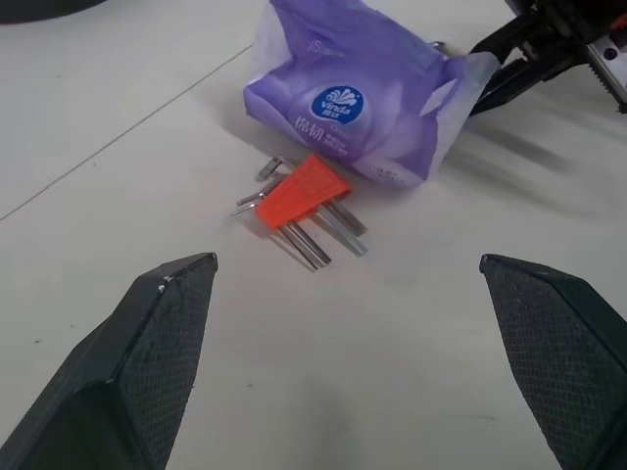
(1) depth from camera for the spot at pixel (534,373)
In metres, please. Round it.
Solution: 0.08
(2) For this image, is the spot at pixel (332,156) less than 0.5 meters away from the camera?
Solution: yes
(3) Depth reading at the spot at pixel (342,187) in metres? Round it.
Solution: 0.20
